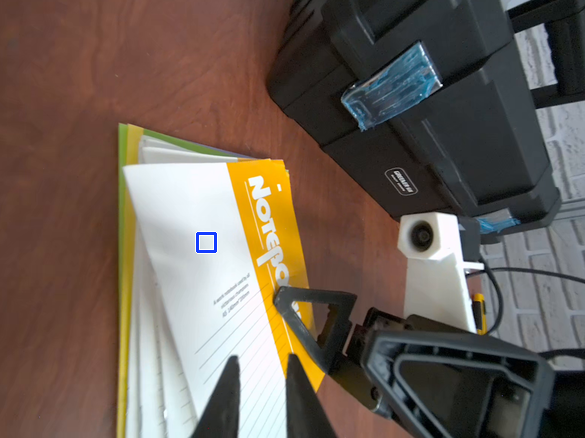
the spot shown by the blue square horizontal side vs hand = left
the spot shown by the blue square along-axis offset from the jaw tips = 3.5 inches
